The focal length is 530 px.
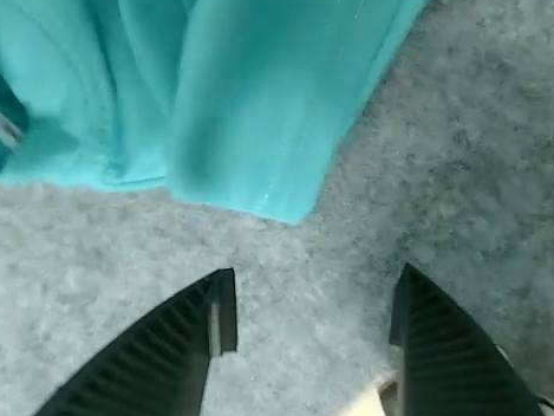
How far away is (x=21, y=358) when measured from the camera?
0.629 feet

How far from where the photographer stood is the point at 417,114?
15.9 centimetres

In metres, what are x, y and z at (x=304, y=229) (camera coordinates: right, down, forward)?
(0.009, 0.007, 0.172)

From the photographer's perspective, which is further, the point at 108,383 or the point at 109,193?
the point at 109,193

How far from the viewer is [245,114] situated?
0.497 ft

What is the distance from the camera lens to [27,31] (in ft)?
0.47

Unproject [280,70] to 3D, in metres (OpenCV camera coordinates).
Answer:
(0.001, -0.039, 0.149)

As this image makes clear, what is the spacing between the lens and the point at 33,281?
0.18 meters

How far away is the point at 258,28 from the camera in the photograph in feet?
0.47

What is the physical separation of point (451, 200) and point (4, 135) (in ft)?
0.45

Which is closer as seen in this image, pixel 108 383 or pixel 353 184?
pixel 108 383

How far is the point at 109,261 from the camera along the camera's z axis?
0.582 ft

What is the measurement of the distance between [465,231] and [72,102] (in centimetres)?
12.6

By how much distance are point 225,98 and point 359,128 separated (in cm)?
4.2

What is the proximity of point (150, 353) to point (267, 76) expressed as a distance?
0.273ft

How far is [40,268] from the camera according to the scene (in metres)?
0.18

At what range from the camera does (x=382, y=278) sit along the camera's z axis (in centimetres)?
17.7

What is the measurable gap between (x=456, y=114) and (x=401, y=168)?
0.02 m

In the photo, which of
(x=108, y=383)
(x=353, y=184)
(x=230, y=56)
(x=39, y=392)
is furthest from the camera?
(x=39, y=392)

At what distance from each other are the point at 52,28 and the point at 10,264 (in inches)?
3.17

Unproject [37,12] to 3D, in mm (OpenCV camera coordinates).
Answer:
(-65, -53, 143)

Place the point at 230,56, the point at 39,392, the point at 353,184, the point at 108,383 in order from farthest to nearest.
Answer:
1. the point at 39,392
2. the point at 353,184
3. the point at 230,56
4. the point at 108,383

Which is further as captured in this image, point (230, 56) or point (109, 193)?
point (109, 193)
